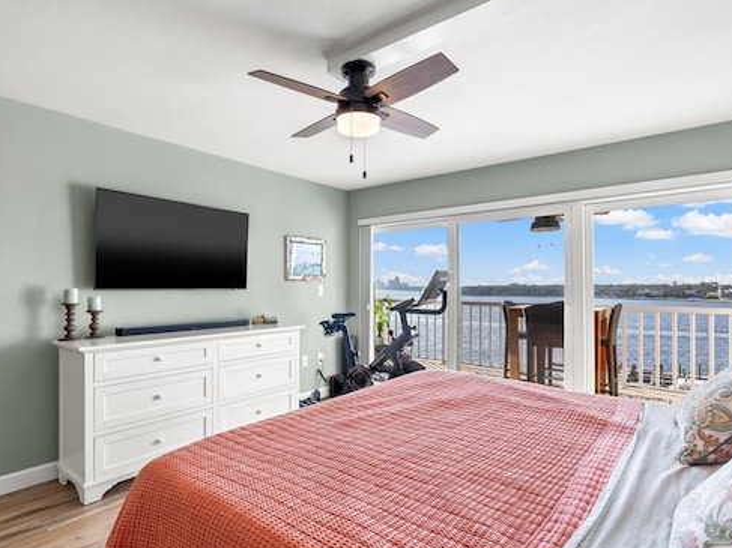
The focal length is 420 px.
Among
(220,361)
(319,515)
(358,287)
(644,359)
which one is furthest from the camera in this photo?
(358,287)

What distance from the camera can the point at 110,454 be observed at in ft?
8.31

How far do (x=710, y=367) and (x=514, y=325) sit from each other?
1586mm

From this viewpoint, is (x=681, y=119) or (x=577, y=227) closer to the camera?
(x=681, y=119)

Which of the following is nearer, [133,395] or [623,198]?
[133,395]

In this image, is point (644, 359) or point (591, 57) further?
point (644, 359)

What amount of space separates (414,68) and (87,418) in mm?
2580

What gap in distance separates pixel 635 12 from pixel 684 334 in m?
2.91

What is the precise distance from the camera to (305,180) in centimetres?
452

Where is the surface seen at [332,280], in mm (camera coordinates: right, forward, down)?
(-380, 4843, 75)

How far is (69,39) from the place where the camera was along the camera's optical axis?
6.58ft

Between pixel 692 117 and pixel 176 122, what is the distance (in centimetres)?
355

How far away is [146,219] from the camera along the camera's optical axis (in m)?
3.18

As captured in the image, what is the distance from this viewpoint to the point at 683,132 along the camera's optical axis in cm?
306

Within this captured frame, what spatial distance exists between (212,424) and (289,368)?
2.64 ft

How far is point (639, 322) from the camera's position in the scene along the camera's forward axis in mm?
3677

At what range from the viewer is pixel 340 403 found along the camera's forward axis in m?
1.85

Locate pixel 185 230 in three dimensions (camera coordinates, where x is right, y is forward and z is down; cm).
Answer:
(-146, 342, -35)

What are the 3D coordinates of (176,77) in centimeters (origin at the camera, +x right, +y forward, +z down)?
(-104, 235, -108)

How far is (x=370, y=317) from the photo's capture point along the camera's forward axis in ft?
15.9

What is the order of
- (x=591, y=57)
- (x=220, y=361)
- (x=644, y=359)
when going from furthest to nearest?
1. (x=644, y=359)
2. (x=220, y=361)
3. (x=591, y=57)

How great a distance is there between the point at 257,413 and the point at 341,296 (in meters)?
1.92

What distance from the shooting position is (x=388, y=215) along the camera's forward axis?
4671 millimetres
